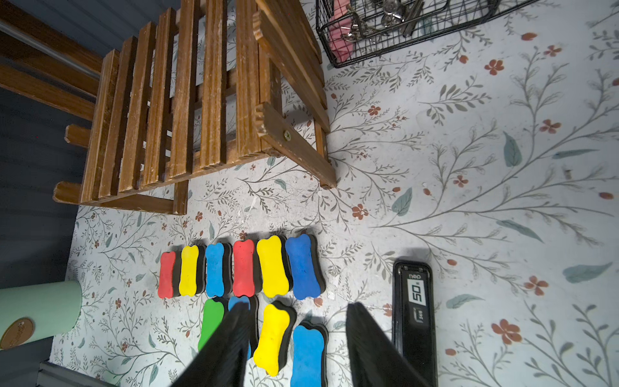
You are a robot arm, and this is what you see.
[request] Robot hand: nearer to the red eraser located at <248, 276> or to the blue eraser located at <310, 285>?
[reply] The blue eraser.
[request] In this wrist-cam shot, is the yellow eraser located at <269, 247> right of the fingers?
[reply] Nope.
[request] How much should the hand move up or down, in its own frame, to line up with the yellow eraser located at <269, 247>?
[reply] 11.1 centimeters down.
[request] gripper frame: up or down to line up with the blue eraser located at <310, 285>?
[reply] Down.
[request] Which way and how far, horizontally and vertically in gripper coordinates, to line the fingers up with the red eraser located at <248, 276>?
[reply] 7.3 centimeters left and 14.7 centimeters down.
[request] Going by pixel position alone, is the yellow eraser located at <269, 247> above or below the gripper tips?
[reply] Above.
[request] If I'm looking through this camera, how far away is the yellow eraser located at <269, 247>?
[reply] 29.7 centimeters.
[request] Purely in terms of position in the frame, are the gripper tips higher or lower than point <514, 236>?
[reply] Lower.
